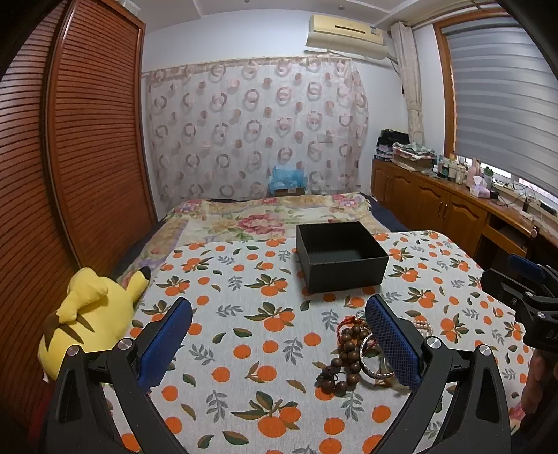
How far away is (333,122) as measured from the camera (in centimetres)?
194.4

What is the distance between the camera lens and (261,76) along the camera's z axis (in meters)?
1.681

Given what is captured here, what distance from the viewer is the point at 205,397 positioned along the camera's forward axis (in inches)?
6.81

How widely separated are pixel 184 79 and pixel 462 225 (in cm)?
271.7

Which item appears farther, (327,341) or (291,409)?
(327,341)

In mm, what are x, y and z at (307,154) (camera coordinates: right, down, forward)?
(298, -864, 2113)

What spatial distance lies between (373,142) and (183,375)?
8.343 ft

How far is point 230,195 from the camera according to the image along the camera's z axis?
2.211m

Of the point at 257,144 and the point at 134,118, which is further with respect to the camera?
the point at 257,144

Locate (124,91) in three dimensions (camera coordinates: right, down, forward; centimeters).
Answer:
(-84.7, -79.8, 73.0)

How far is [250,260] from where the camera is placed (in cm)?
40.0

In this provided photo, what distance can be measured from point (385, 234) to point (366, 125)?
2051 mm

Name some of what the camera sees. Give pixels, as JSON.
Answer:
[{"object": "wooden wardrobe", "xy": [70, 140]}, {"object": "yellow plush toy", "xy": [94, 314]}]

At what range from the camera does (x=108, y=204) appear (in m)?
0.753

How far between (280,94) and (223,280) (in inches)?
82.07

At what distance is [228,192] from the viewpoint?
7.192 feet

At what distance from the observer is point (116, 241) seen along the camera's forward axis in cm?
81.5

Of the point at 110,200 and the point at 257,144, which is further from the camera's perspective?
the point at 257,144
